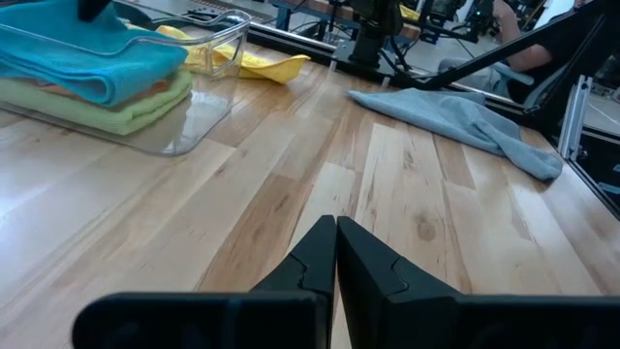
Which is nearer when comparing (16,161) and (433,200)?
(16,161)

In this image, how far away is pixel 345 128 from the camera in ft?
1.394

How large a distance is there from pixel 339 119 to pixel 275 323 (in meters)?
0.421

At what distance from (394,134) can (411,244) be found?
0.217 m

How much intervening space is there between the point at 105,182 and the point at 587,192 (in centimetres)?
57.7

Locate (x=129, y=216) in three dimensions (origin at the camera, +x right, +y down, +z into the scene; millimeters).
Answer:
(-132, 29, 225)

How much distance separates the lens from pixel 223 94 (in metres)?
0.357

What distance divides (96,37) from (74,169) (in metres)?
0.142

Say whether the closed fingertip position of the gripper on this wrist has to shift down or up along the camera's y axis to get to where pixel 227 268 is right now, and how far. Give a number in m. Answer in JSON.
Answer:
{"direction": "down", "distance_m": 0.042}

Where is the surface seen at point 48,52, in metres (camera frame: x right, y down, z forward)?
(-0.228, -0.107, 0.268)

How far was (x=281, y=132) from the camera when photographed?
375 millimetres

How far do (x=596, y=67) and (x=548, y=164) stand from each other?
237 mm

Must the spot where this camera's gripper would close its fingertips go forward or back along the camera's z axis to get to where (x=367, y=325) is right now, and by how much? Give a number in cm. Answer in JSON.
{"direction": "back", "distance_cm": 4.1}

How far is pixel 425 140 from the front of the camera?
45.0 cm

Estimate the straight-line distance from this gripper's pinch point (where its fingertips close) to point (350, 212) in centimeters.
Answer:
17.7

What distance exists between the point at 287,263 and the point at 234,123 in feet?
1.052

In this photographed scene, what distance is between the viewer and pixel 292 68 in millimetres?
470

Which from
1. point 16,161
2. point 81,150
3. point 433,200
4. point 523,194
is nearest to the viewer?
point 16,161

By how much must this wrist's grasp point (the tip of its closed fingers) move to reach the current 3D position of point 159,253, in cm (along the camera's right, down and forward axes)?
(-11.1, 3.1, 9.7)

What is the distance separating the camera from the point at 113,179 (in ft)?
0.824

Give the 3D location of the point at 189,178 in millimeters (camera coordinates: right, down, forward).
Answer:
(-107, 2, 273)

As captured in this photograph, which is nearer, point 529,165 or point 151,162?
point 151,162

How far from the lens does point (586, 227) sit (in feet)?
1.160

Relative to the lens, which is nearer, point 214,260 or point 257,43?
point 214,260

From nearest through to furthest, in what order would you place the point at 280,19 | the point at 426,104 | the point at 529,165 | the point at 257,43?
1. the point at 529,165
2. the point at 426,104
3. the point at 257,43
4. the point at 280,19

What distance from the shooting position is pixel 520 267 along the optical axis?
275mm

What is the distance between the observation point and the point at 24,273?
177 millimetres
